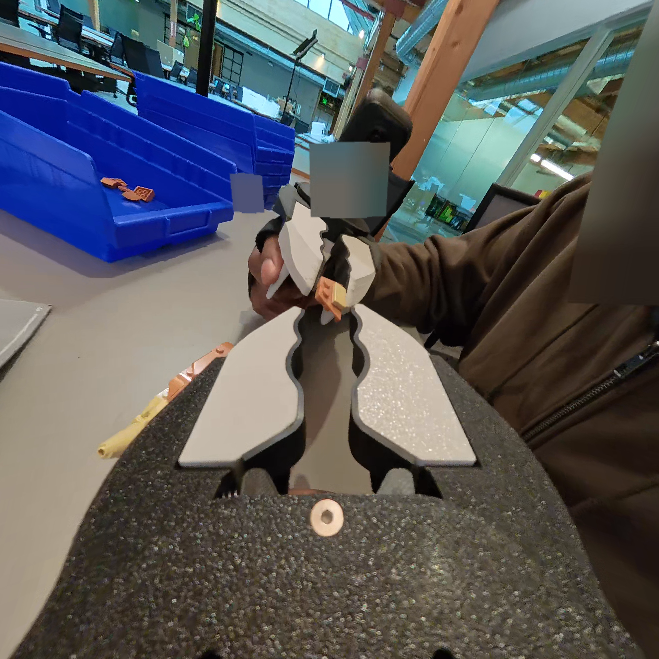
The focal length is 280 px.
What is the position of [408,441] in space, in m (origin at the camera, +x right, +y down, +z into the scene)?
(0.019, 0.027, 0.067)

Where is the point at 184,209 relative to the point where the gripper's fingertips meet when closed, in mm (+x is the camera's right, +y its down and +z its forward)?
(-174, -135, 189)

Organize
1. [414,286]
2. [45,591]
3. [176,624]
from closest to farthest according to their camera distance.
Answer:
[176,624] → [45,591] → [414,286]

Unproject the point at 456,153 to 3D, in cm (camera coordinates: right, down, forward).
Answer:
(176.4, -245.1, 384.5)

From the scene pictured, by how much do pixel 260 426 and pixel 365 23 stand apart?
7.34 meters

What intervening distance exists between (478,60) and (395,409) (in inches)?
214.14

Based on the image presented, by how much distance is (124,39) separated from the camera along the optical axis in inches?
130.10

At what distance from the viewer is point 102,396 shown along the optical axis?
0.598 feet

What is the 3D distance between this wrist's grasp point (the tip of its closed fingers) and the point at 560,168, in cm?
503.5

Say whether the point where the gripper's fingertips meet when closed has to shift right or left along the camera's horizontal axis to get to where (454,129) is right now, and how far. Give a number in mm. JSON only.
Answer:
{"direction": "right", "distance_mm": 1786}

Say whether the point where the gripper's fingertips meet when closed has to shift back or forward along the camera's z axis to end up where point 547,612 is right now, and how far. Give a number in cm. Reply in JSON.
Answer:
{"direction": "back", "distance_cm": 10.5}

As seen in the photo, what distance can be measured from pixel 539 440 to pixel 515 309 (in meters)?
0.15

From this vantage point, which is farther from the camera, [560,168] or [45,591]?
[560,168]

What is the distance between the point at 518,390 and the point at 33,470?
373 mm

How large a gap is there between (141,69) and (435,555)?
5.46m

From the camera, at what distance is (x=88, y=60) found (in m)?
2.22

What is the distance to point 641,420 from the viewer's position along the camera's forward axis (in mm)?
188

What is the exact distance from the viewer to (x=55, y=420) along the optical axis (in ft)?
0.53

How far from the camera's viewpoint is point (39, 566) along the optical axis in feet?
0.39

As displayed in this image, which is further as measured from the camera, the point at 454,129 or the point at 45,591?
the point at 454,129

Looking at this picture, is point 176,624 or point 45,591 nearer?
point 176,624

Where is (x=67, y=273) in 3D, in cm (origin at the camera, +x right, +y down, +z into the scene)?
(-24.0, -5.1, 25.4)

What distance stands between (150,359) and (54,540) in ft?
0.39

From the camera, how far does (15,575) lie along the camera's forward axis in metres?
0.11

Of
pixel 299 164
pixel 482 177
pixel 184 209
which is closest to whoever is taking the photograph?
pixel 184 209

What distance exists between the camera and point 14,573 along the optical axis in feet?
0.38

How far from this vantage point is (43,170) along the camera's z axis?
9.42 inches
